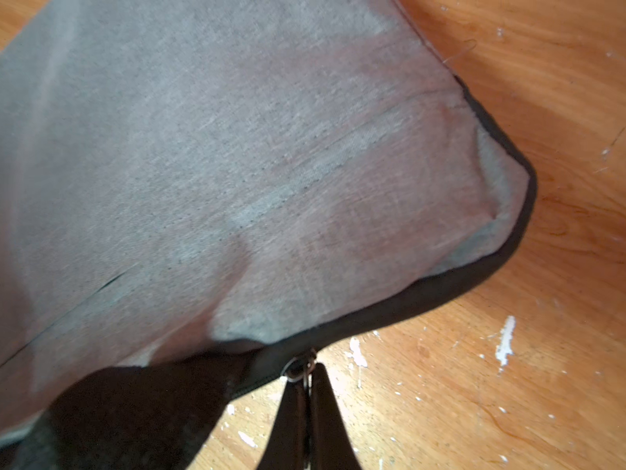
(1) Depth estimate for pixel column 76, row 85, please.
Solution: 0.180 metres
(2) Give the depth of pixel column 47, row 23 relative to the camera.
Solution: 0.196 metres
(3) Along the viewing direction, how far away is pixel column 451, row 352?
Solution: 0.170 metres
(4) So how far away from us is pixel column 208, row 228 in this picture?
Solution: 0.132 metres
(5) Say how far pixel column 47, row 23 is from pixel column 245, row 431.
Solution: 0.327 metres
